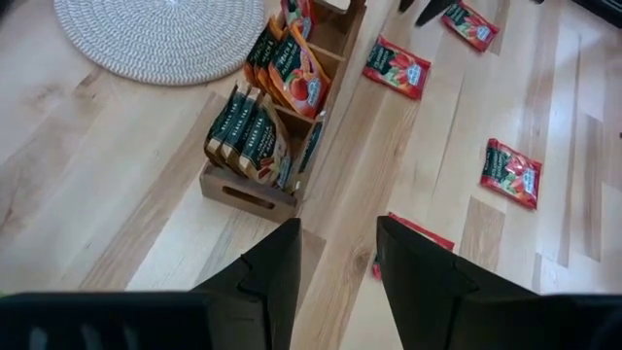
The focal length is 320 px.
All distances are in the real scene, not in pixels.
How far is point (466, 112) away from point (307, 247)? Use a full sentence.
The direct distance between point (466, 112) and point (307, 247) works out to 10.3 in.
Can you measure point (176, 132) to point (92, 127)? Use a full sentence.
As the crow flies, point (176, 132) to point (92, 127) is 2.7 in.
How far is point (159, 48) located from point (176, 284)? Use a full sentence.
Measured in 3D, the distance from point (159, 48) to point (176, 284) is 8.7 in.
